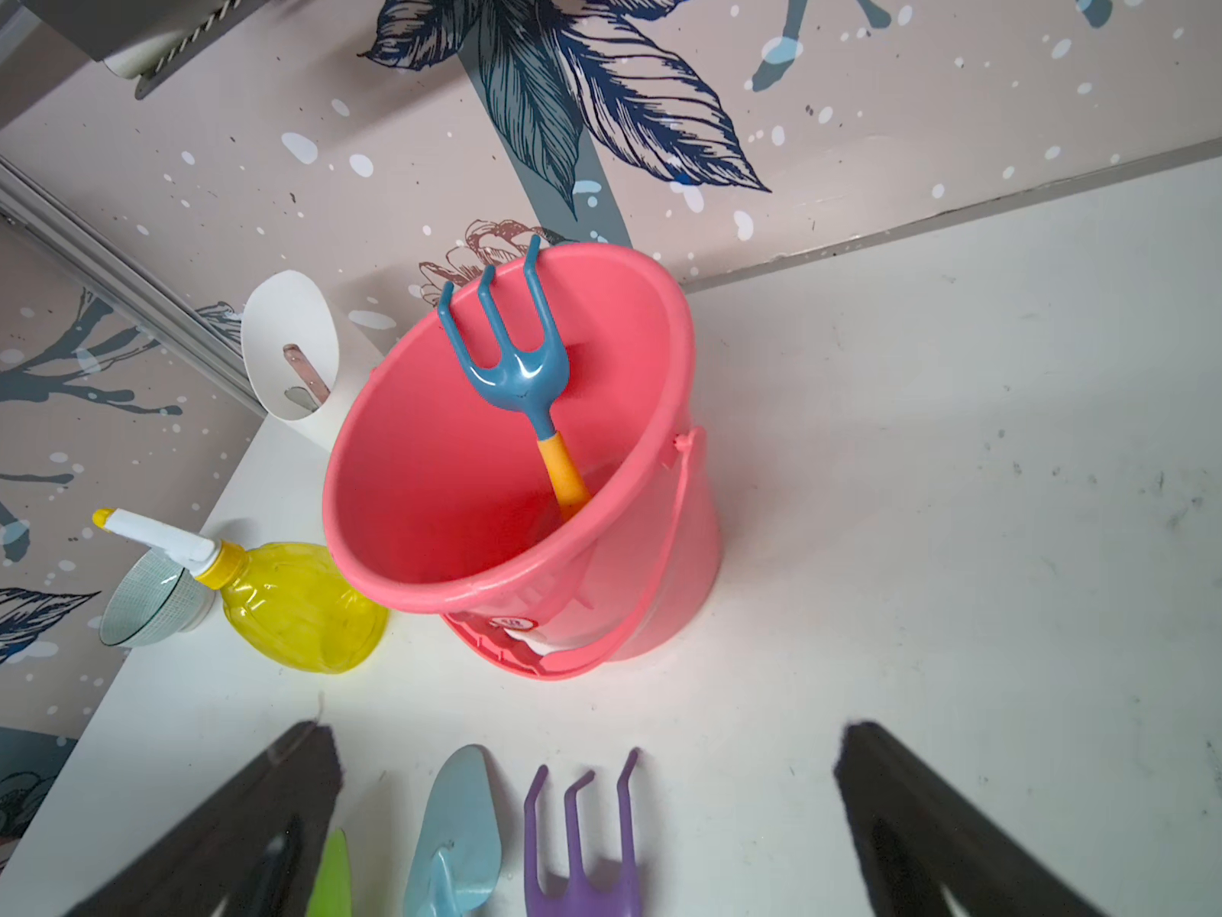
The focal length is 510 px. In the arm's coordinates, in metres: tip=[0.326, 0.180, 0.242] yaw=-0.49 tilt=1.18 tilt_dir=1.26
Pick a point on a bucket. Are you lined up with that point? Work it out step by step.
Bucket: at (578, 600)
Where the gripper would land, going straight down: (771, 847)
Gap right in the image ≈ -0.054 m
Gap up in the image ≈ 0.081 m
Image right, in the arm's axes = (cos(yaw), sin(yaw)) = (cos(-0.49), sin(-0.49)) = (0.882, -0.471)
Image up, in the arm's axes = (-sin(yaw), cos(yaw)) = (0.471, 0.882)
Move = gap right × image right + gap up × image up = -0.054 × (0.882, -0.471) + 0.081 × (0.471, 0.882) = (-0.009, 0.097) m
New position = tip + move = (0.326, 0.180) + (-0.009, 0.097) = (0.317, 0.277) m
Length of the move = √((-0.009)² + 0.097²) = 0.097 m
Lined up (within 0.02 m)? 0.097 ≥ 0.02, so no
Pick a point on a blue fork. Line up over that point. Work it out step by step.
Blue fork: at (522, 387)
Where the gripper would land, going straight down: (771, 847)
Gap right in the image ≈ -0.089 m
Gap up in the image ≈ 0.214 m
Image right, in the arm's axes = (cos(yaw), sin(yaw)) = (cos(-0.49), sin(-0.49)) = (0.882, -0.471)
Image up, in the arm's axes = (-sin(yaw), cos(yaw)) = (0.471, 0.882)
Move = gap right × image right + gap up × image up = -0.089 × (0.882, -0.471) + 0.214 × (0.471, 0.882) = (0.022, 0.231) m
New position = tip + move = (0.326, 0.180) + (0.022, 0.231) = (0.348, 0.411) m
Length of the move = √(0.022² + 0.231²) = 0.232 m
Lined up before the move (within 0.02 m)? 0.232 ≥ 0.02, so no
